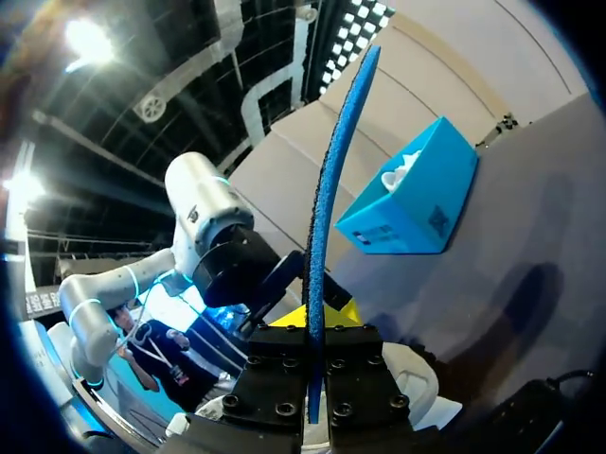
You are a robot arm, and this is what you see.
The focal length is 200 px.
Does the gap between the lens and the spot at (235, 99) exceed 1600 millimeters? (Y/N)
Y
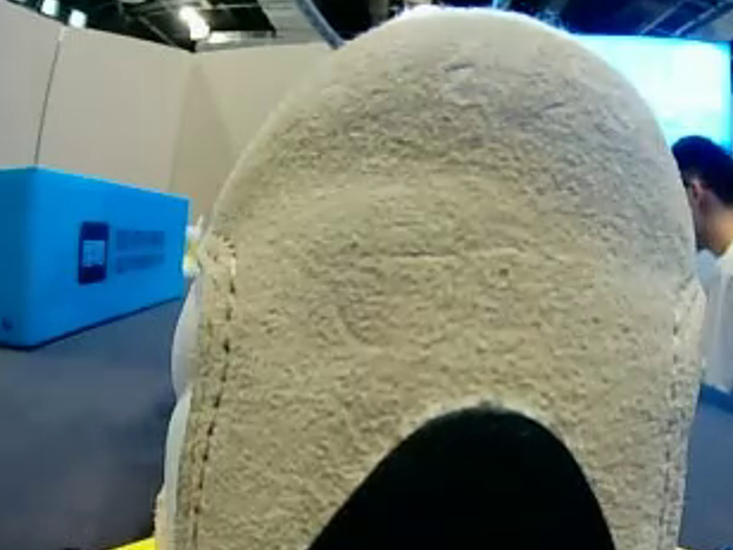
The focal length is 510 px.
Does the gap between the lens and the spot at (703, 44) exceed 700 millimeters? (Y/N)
Y
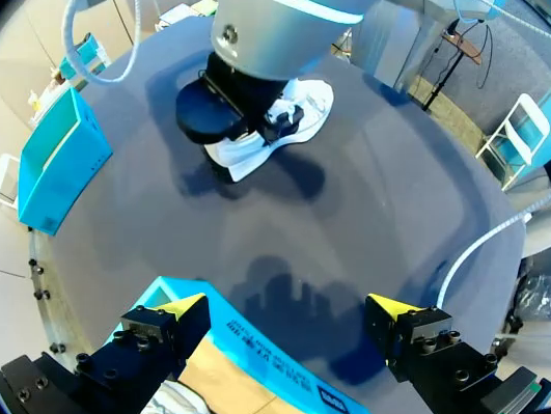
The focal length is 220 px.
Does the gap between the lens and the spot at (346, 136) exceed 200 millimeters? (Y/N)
Y
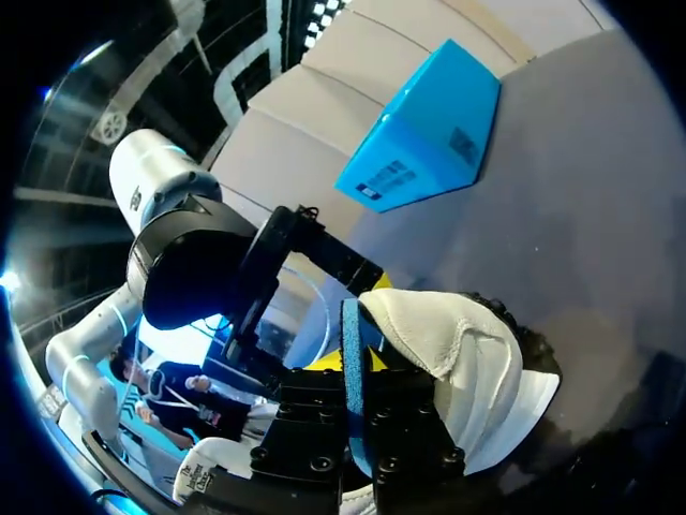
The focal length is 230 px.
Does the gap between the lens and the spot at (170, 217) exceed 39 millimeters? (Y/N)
Y
